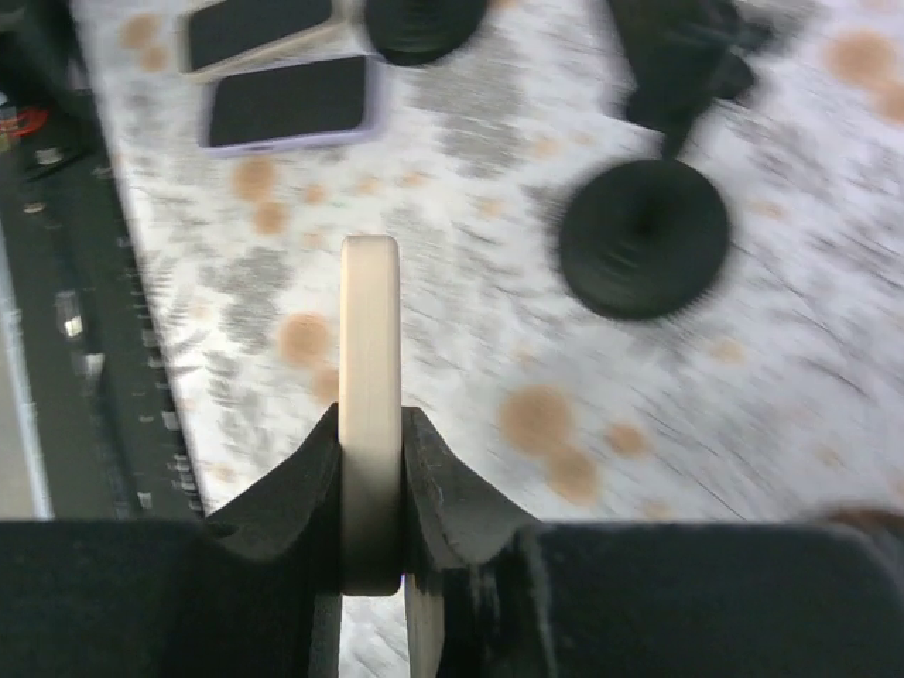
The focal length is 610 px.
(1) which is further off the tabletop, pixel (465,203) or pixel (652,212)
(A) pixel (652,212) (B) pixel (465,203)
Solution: A
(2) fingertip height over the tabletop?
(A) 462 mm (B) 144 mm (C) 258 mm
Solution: C
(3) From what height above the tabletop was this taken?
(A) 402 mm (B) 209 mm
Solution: A
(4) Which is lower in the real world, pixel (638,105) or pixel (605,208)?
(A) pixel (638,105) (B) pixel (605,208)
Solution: B
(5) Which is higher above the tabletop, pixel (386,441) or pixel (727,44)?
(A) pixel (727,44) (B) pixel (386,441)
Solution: B
